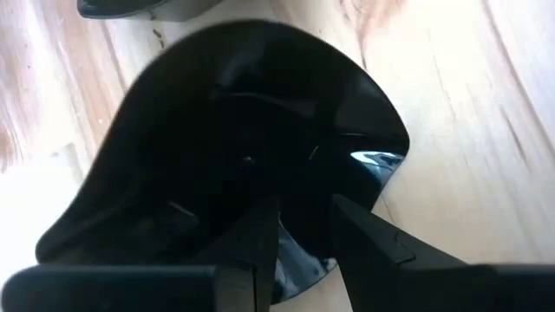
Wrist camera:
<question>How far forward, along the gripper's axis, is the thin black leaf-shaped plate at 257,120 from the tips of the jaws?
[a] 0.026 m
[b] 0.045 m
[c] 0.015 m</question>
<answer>c</answer>
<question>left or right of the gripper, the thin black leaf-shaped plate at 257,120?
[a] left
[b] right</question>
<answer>a</answer>
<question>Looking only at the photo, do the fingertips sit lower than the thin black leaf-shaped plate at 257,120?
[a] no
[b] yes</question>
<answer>b</answer>
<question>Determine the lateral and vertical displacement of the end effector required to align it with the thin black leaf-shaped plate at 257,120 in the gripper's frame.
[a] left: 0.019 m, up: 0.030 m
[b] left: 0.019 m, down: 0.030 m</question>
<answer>a</answer>
